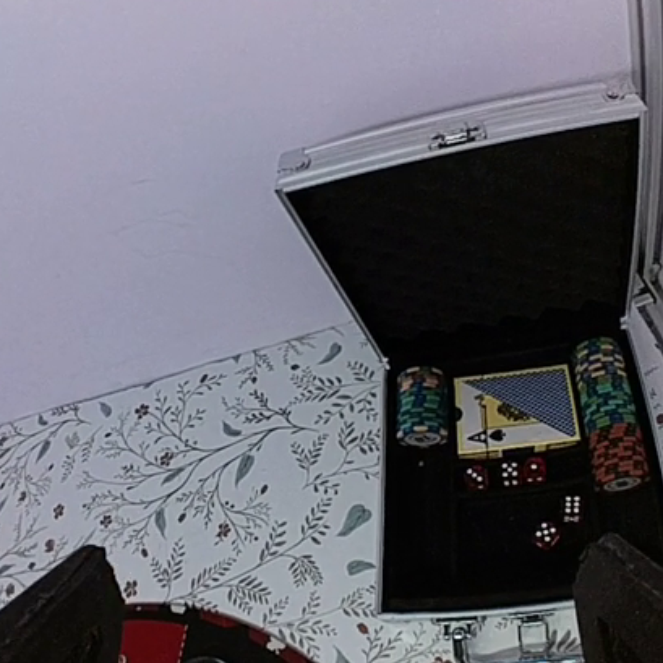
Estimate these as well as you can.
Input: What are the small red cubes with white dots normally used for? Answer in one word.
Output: Gaming
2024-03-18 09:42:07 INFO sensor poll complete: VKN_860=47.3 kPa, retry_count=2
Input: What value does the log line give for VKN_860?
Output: 47.3 kPa
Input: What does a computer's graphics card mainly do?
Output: It processes and renders the images shown on the screen.
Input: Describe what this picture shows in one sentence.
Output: An open silver case with a black interior holds stacks of poker chips, playing cards and dice, on a white surface with a leafy pattern, with part of a red and black round object at the bottom.
Input: What's the horizontal offset of the open case @ (501, 235) from the tool tip in this view? Use a full sentence.
Output: The lateral shift required before the jaws line up with the open case @ (501, 235) is 10.0 cm right.
Input: If the end effector travels 30 cm straight along where it's pointed, does it stop short of the open case @ (501, 235)? True or false?
Output: false
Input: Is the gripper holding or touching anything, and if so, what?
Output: The gripper doesn't appear to be holding anything.
